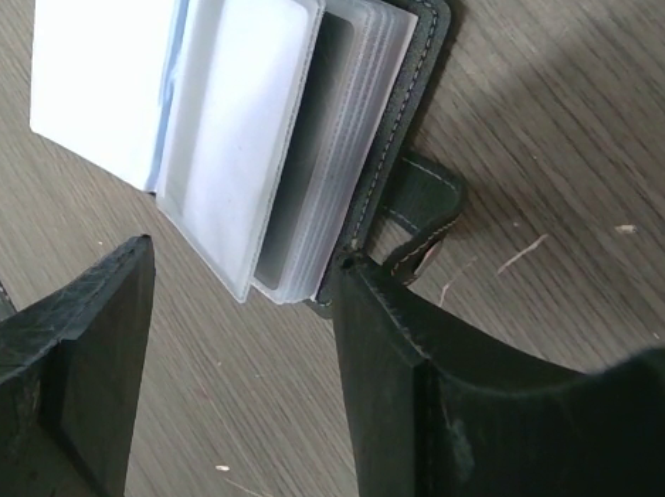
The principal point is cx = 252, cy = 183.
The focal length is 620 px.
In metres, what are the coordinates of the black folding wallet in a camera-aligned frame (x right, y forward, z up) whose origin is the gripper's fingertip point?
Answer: (0.007, 0.009, 0.052)
